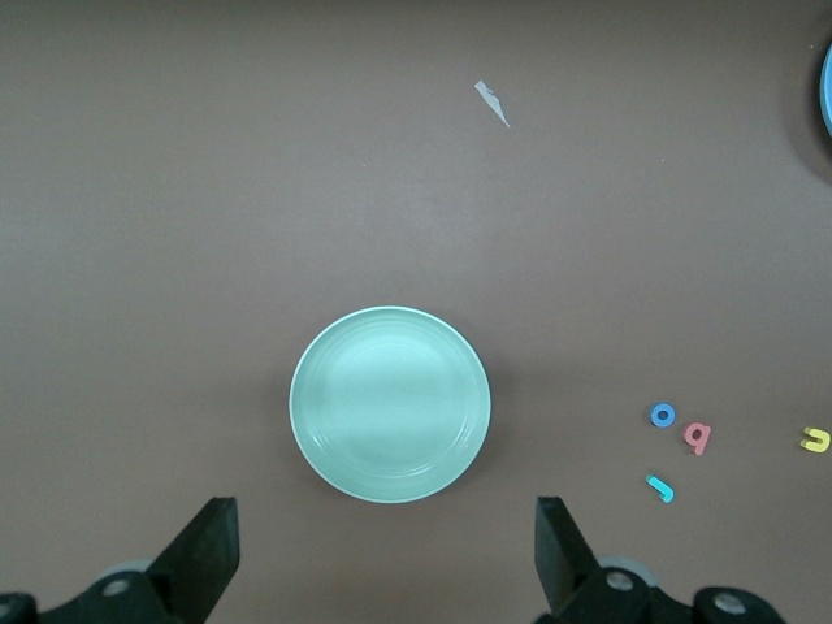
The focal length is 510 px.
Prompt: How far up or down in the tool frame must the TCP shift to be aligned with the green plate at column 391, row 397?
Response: down: 5.0 cm

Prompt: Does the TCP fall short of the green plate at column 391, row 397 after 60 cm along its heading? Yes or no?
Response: no

